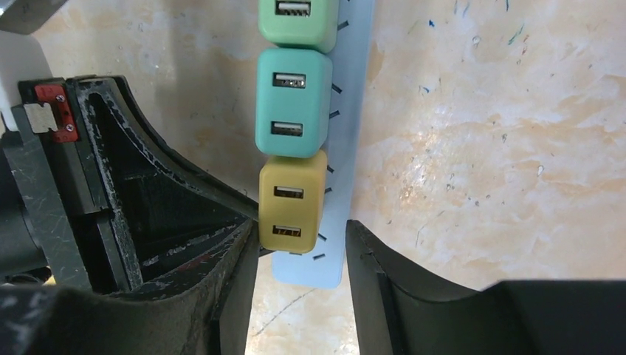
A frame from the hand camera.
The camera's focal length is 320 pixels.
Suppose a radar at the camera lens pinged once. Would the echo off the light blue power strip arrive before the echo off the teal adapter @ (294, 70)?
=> no
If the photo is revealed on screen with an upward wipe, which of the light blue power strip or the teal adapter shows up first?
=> the light blue power strip
